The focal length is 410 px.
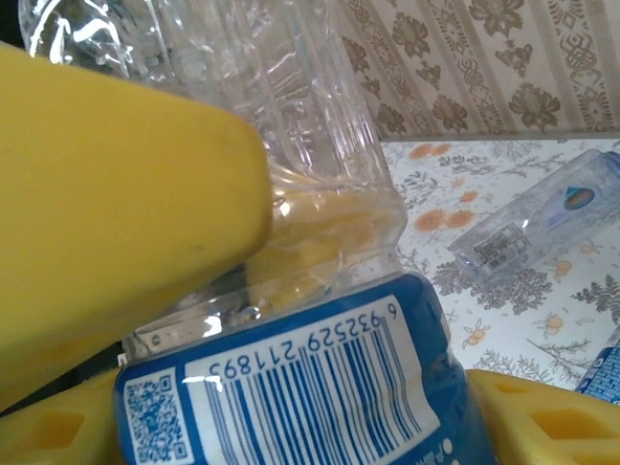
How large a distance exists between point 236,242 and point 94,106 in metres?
0.018

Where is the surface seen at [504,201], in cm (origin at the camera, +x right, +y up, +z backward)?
(21.9, 3.5, -45.9)

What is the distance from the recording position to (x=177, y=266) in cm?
3.8

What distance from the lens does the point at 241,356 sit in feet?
0.164

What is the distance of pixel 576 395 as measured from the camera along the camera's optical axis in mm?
73

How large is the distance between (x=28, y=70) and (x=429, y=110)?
696 millimetres

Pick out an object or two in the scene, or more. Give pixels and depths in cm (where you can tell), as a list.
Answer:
- clear bottle [540, 226]
- blue barcode label [319, 400]: 5.0 cm

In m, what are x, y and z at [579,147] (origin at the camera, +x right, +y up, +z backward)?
(0.300, 0.095, -0.448)

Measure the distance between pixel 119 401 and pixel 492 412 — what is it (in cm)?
6.3

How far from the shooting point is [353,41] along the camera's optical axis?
2.206 feet

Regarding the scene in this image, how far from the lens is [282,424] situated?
0.161ft

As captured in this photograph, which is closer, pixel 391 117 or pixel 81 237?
pixel 81 237

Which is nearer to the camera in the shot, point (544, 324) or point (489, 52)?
point (544, 324)

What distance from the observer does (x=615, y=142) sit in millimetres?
421

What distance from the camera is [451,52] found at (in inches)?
21.55

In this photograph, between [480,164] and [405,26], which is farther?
[405,26]

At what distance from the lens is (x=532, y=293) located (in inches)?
14.05
